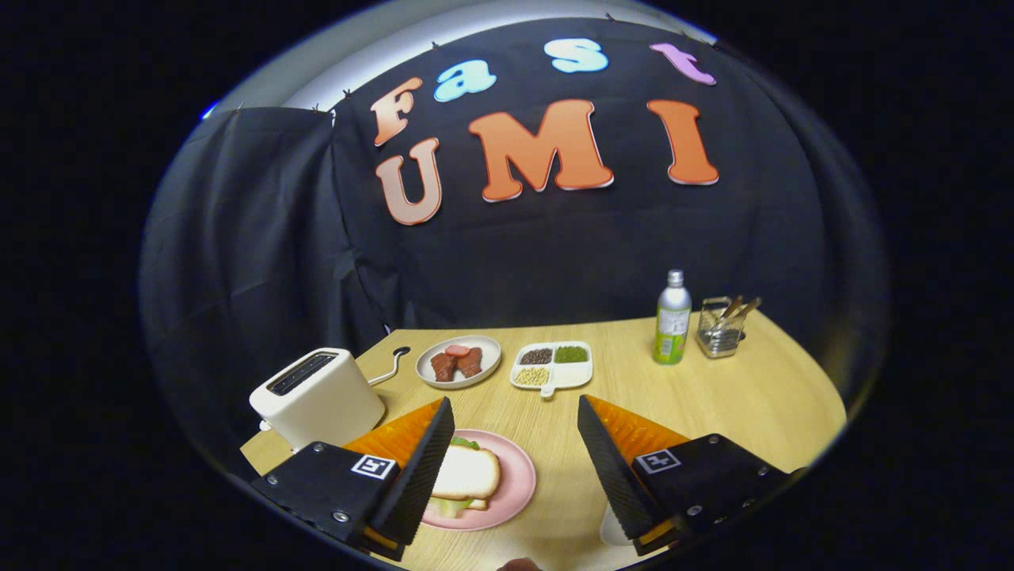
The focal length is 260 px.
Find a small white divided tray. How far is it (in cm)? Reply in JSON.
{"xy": [568, 373], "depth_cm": 45.7}
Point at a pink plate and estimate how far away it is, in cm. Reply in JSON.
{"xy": [516, 490], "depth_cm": 22.2}
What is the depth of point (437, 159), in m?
0.712
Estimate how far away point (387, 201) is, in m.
0.851
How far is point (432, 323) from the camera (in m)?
1.030
